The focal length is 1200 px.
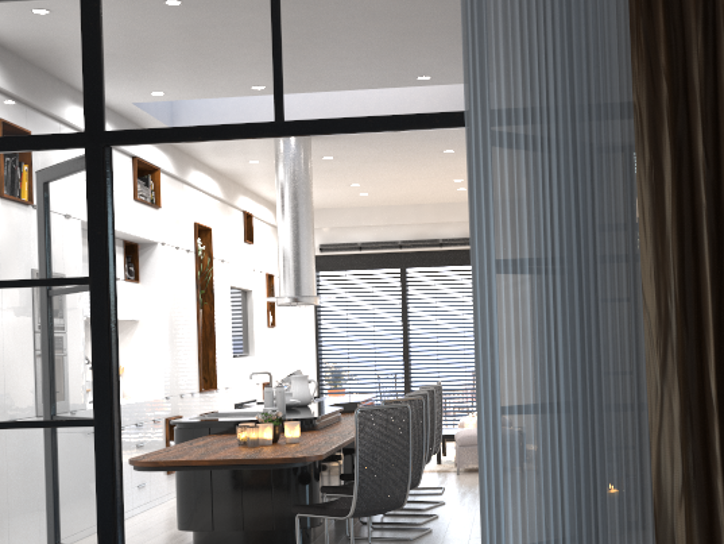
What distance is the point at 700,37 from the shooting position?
12.6ft

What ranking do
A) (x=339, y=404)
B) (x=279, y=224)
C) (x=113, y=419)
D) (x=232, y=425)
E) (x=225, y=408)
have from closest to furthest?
(x=113, y=419) → (x=232, y=425) → (x=339, y=404) → (x=279, y=224) → (x=225, y=408)

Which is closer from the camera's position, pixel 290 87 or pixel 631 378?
pixel 631 378

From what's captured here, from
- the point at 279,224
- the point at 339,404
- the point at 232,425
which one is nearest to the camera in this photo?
the point at 232,425

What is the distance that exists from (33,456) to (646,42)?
257cm

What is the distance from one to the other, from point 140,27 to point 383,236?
12.6 meters

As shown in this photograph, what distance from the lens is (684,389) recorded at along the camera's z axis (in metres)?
3.72

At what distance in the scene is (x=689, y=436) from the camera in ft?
12.2

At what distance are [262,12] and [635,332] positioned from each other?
1.74 m

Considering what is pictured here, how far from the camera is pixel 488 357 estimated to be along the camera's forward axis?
3.89 metres

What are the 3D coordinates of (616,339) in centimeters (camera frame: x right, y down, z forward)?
(83, 22, 385)

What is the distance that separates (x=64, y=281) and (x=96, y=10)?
0.99 metres

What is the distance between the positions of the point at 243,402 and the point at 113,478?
32.8 feet

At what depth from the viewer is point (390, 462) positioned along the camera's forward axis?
6.65 m

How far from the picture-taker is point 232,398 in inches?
539

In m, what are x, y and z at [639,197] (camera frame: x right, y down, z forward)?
(0.87, -0.23, 3.73)

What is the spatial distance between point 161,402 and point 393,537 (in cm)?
347

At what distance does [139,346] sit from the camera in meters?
11.1

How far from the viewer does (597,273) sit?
3.86m

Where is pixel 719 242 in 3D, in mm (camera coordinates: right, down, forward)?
(1132, -94, 3774)

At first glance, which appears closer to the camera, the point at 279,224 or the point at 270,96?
the point at 270,96

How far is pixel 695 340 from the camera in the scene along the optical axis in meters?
3.74

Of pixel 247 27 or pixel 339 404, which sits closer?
pixel 247 27
